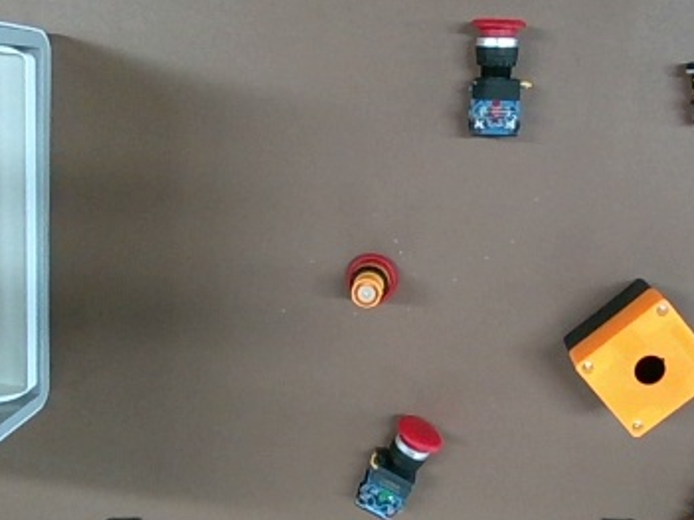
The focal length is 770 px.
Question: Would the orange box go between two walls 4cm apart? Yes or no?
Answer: no

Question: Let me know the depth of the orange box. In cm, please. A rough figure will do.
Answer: 53

